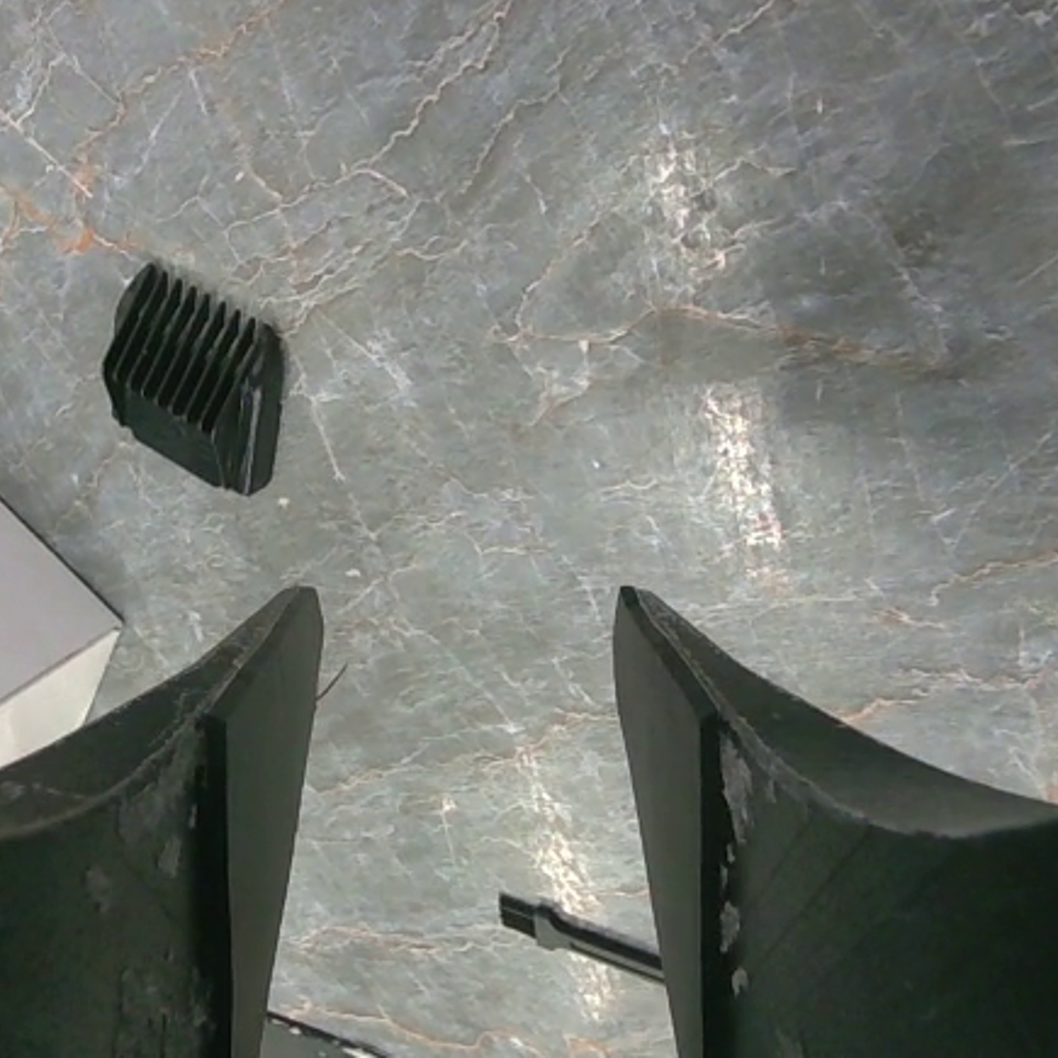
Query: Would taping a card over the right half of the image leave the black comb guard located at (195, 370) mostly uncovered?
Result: yes
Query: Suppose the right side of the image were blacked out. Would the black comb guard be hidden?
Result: no
